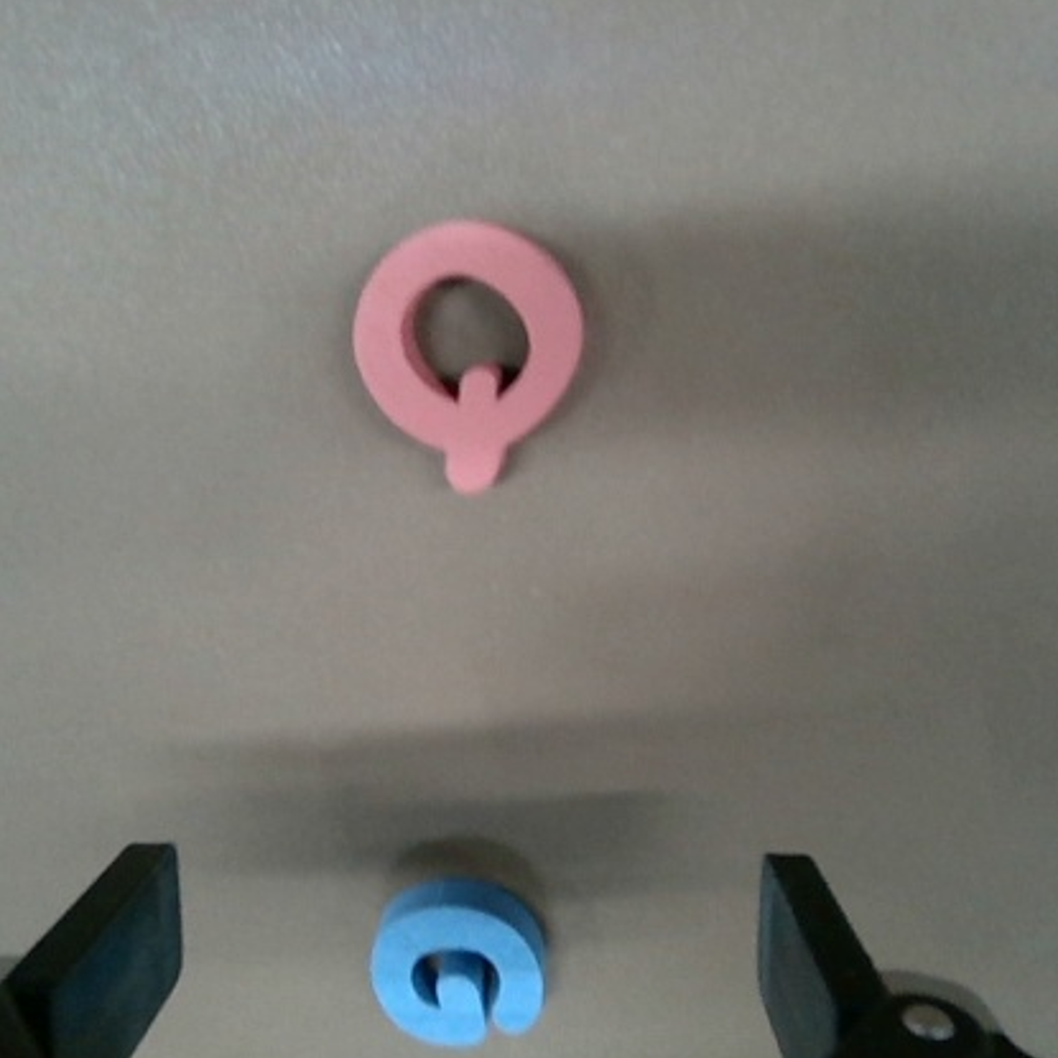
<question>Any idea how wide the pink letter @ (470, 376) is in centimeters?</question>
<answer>approx. 3.2 cm</answer>
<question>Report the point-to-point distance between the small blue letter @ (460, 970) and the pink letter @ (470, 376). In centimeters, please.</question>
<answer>approx. 11.0 cm</answer>
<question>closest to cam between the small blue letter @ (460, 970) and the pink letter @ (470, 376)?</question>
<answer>the pink letter</answer>
